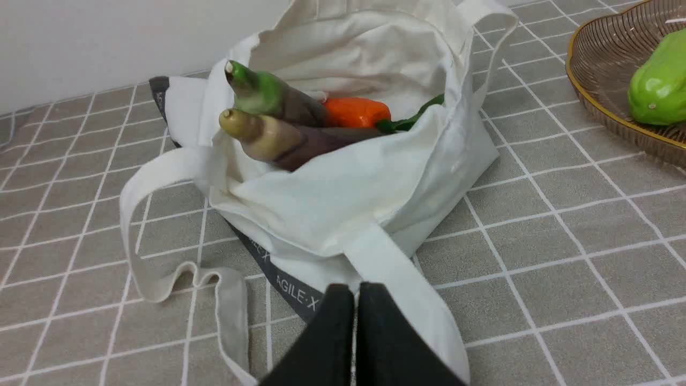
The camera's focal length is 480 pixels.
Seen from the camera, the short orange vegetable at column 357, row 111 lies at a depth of 0.374 m.
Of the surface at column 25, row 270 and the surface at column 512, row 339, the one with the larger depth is the surface at column 25, row 270.
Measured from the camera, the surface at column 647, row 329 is 0.250 m away.
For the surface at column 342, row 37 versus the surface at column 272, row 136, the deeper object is the surface at column 342, row 37.
